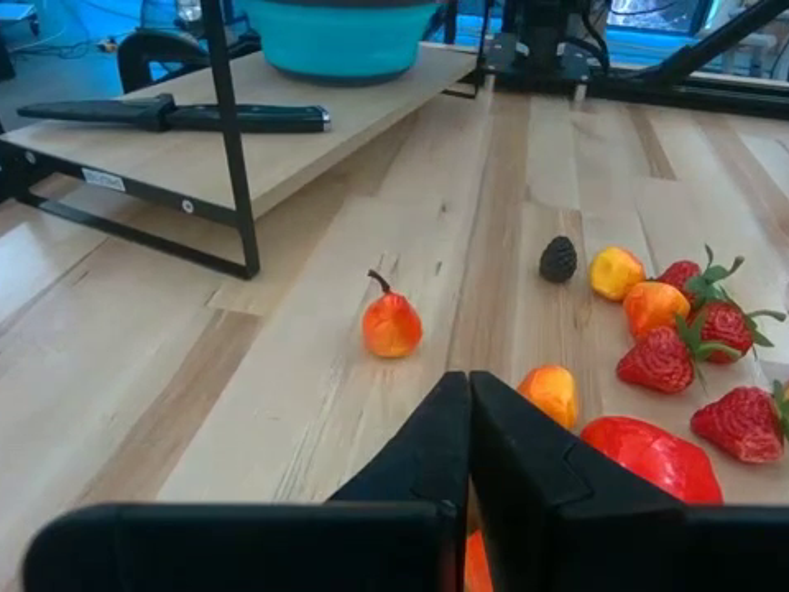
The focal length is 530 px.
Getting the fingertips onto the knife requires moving 0.196 m left, 0.052 m up and 0.283 m forward.
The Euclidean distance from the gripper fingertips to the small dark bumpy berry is 0.233 m.
